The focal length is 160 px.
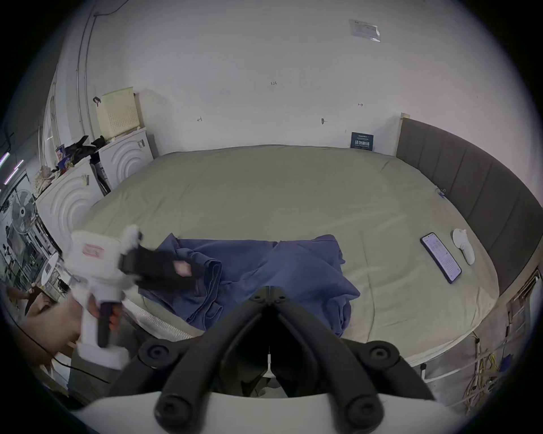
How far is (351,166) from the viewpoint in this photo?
2.303ft

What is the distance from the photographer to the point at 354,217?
16.29 inches

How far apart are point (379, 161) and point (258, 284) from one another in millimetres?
935

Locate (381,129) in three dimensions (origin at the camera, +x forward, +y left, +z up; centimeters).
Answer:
(88.5, -80.8, 65.0)

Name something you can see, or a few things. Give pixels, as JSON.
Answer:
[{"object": "phone", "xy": [441, 262]}, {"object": "white controller", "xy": [465, 244]}, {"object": "grey headboard", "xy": [470, 181]}]

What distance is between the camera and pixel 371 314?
217 millimetres

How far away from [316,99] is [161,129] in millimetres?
1420

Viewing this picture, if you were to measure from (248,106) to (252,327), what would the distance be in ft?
4.204

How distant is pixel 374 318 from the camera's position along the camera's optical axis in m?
0.210

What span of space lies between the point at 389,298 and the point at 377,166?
714mm

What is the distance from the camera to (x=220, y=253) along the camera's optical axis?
319 mm

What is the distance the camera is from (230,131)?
113.9 centimetres

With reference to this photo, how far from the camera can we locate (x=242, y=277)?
0.901ft

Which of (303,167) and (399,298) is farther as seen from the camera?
(303,167)

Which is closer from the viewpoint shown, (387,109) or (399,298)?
(399,298)

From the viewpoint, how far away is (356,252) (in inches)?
12.84

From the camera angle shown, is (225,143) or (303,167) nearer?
(303,167)

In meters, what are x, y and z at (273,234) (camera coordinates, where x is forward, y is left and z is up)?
(0.386, -0.004, -0.041)
